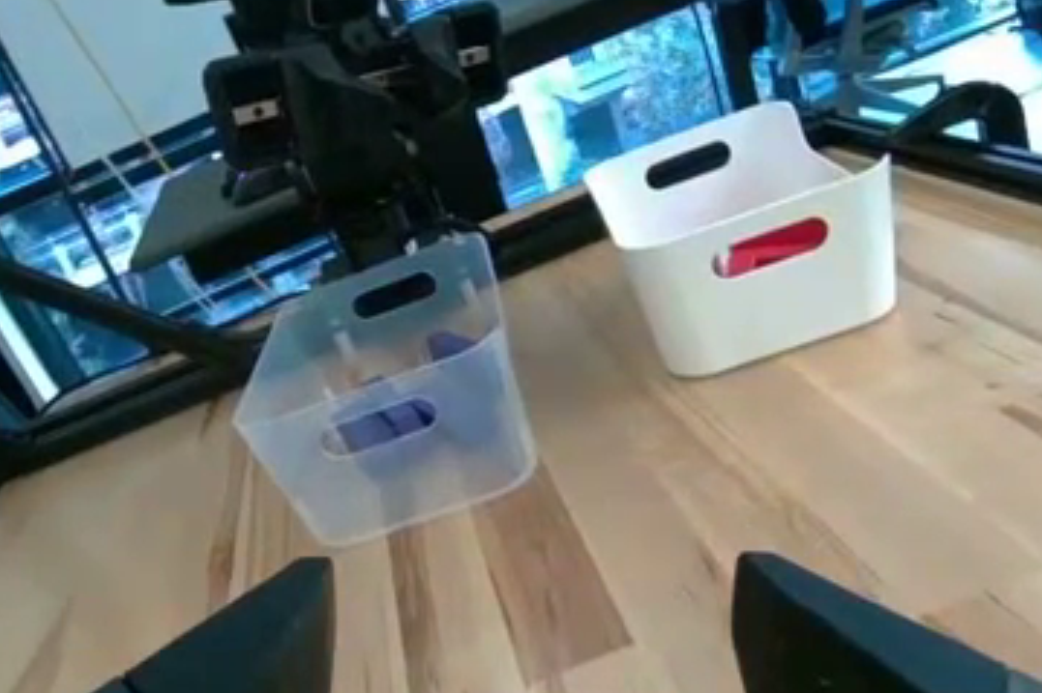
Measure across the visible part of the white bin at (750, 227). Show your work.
Actual size ≈ 12.8 cm
Opposite edges: (632, 280), (888, 186)
Size in pixels = √((888 − 632)² + (280 − 186)²) = 273 px
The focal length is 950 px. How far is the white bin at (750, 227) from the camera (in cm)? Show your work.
Depth = focal length × actual size ÷ size in pixels = 950 × 12.8 ÷ 273 = 44.5 cm
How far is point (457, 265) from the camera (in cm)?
59.5
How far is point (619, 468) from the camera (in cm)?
45.6
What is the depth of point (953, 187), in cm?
59.7
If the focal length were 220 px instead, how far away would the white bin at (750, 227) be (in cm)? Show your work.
Depth = focal length × actual size ÷ size in pixels = 220 × 12.8 ÷ 273 = 10.3 cm
